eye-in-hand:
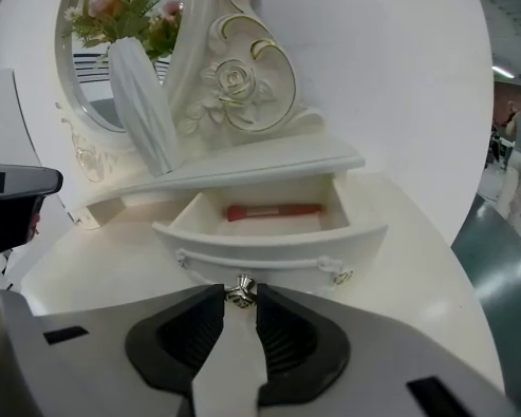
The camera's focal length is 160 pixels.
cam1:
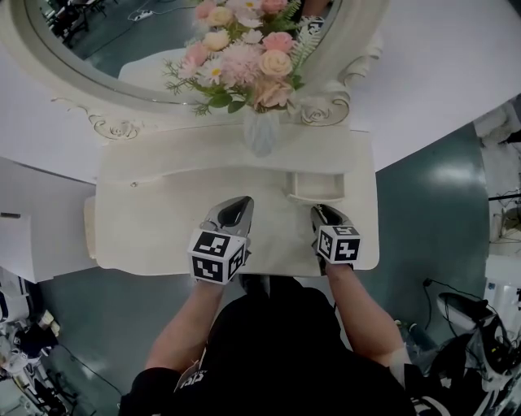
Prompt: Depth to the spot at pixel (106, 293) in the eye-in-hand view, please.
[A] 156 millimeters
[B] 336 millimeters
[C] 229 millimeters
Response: A

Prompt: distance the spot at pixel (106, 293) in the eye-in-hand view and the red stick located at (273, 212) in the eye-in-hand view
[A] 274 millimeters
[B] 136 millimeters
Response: A

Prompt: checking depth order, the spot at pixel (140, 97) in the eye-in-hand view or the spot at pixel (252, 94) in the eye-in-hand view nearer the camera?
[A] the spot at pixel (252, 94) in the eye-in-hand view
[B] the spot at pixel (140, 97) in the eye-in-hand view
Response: B

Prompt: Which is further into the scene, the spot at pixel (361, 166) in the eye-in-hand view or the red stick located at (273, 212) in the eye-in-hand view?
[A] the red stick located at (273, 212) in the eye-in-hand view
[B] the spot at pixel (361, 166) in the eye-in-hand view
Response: A

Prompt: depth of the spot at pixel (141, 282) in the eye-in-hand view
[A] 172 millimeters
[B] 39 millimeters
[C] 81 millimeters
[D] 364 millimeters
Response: A

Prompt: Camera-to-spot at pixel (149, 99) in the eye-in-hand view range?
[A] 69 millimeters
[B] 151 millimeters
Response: B

